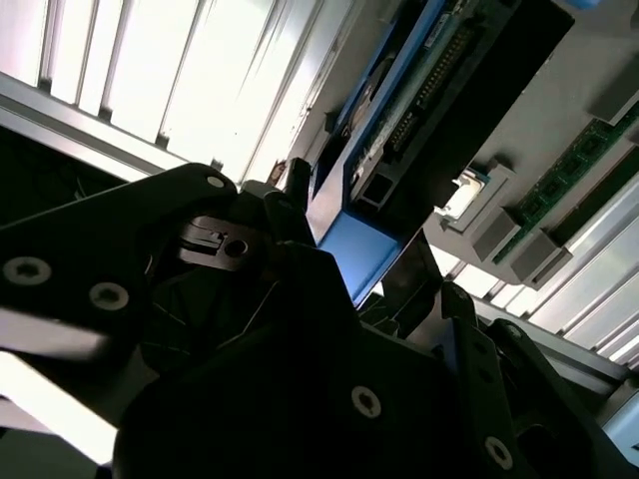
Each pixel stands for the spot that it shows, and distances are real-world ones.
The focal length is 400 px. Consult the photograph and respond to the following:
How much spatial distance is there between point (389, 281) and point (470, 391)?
2.48 inches

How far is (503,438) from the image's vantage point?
0.234 feet

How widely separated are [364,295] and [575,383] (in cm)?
35.9

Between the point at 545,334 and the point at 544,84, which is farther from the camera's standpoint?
the point at 545,334

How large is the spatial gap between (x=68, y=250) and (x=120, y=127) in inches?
9.03

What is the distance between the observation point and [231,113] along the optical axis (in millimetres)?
257

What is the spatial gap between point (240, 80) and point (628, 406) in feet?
1.358

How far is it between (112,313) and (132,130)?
238 mm

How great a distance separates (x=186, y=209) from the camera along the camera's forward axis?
9.2cm

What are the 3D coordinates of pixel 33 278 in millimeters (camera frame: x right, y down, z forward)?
(-44, 6, 61)

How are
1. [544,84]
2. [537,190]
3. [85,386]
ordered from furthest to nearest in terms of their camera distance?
1. [537,190]
2. [544,84]
3. [85,386]

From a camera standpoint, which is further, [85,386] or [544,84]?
[544,84]

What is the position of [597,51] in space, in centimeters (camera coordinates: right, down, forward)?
(15.9, -10.6, 22.2)

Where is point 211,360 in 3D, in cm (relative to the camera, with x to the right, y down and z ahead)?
(-1.8, 2.1, 6.8)

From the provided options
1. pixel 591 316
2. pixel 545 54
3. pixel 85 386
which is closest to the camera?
pixel 85 386

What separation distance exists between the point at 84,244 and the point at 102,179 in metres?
1.268

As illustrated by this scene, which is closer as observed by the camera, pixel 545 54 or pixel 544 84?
pixel 545 54

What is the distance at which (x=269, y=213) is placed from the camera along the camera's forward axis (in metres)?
0.109

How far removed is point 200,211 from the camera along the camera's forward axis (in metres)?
0.096

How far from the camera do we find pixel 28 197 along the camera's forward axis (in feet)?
3.924

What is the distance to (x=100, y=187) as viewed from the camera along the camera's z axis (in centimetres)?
118.2

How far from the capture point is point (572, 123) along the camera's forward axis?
0.241 meters

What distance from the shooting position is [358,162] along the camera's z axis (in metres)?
0.130
